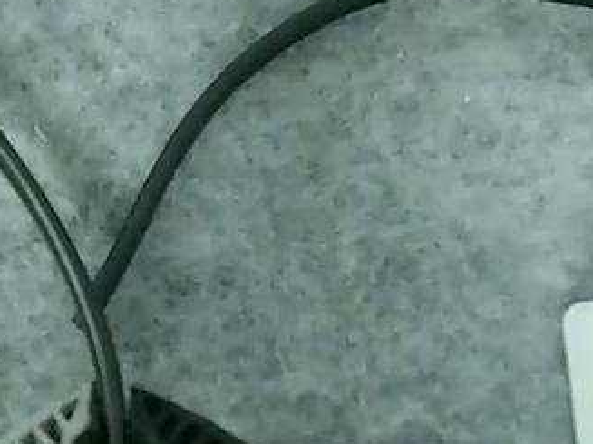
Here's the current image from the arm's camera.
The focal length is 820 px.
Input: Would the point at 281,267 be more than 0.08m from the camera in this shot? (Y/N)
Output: Y.
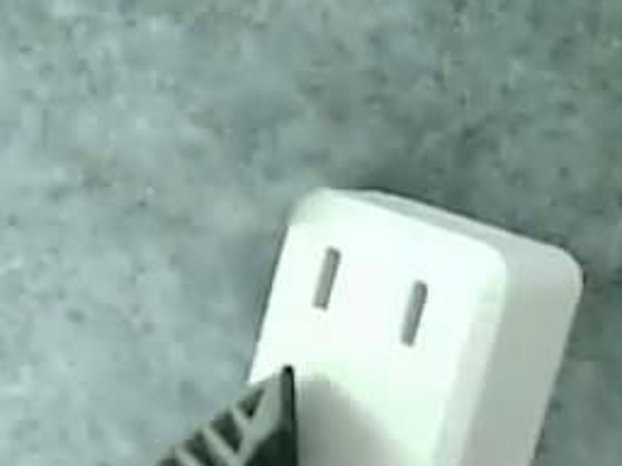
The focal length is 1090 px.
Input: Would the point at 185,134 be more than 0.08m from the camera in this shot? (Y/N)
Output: Y.
